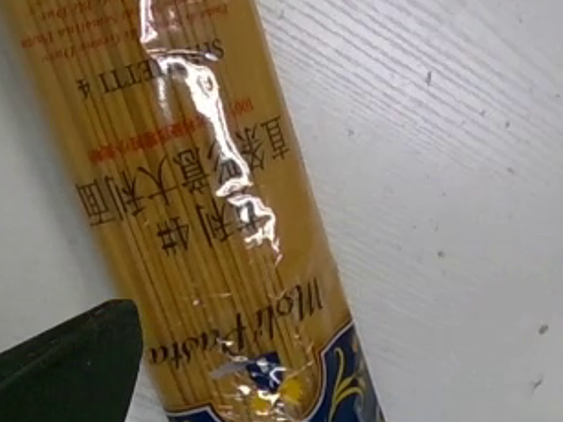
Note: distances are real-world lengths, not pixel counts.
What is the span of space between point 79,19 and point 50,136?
0.044m

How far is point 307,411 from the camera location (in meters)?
0.255

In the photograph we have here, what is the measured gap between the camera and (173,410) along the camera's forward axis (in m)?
0.249

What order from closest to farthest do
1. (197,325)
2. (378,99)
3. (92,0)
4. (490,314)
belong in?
(92,0)
(197,325)
(378,99)
(490,314)

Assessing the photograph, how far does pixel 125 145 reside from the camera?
226 mm

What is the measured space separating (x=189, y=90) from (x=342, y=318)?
3.95 inches

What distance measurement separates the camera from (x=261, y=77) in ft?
0.795

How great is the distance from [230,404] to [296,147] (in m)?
0.092

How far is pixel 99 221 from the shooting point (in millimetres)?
232

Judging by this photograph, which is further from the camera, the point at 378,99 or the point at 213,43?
the point at 378,99

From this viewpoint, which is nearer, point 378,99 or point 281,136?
point 281,136

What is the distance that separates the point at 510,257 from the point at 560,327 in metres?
0.048

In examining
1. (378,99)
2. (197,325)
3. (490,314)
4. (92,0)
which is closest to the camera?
(92,0)

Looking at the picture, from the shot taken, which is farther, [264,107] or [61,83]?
[264,107]

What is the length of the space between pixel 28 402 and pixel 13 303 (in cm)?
14.8

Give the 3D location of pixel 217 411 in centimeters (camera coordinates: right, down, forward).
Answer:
(-2.1, 6.8, 24.7)

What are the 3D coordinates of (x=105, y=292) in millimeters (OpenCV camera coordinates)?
(-60, 29, 258)

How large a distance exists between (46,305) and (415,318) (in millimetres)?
144

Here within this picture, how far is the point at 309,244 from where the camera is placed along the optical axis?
25.6 centimetres

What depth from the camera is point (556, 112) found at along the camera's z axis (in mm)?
308

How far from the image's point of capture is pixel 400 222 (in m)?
0.291

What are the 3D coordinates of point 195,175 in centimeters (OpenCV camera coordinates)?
(-2.6, -1.1, 23.2)

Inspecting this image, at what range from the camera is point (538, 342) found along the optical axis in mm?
324
